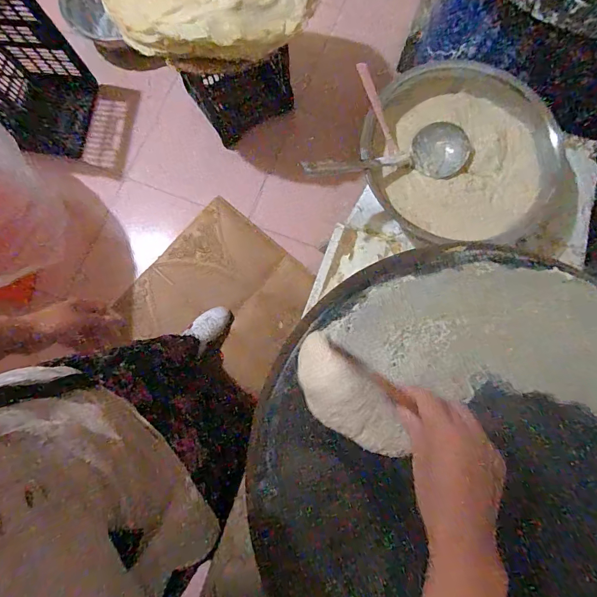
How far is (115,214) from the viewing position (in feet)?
4.35

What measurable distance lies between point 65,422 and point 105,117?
1232mm

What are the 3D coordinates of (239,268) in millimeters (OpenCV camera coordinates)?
(-198, -105, 1287)

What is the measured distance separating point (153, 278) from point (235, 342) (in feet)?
1.14

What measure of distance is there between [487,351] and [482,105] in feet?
1.87

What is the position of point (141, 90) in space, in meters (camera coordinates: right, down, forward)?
(-0.545, -0.724, 1.289)

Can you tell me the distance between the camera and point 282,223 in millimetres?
1308

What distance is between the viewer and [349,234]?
759 millimetres

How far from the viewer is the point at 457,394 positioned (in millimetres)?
439

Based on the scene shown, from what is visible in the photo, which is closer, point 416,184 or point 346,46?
point 416,184

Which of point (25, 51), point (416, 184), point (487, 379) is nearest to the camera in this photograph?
point (487, 379)

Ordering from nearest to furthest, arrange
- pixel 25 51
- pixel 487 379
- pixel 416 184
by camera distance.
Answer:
pixel 487 379, pixel 416 184, pixel 25 51

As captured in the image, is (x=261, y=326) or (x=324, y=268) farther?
(x=261, y=326)

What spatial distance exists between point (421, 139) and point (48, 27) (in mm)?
1183

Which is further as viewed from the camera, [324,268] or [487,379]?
[324,268]

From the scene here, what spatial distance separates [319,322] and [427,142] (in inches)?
18.58

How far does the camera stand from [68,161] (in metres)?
1.29

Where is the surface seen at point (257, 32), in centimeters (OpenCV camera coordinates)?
(-9.9, -64.0, 88.4)

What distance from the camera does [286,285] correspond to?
49.47 inches

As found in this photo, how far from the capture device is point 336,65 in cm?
118.8

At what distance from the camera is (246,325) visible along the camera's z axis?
4.115 feet

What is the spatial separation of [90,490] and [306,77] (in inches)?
49.59

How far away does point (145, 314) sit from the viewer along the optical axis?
4.055 ft
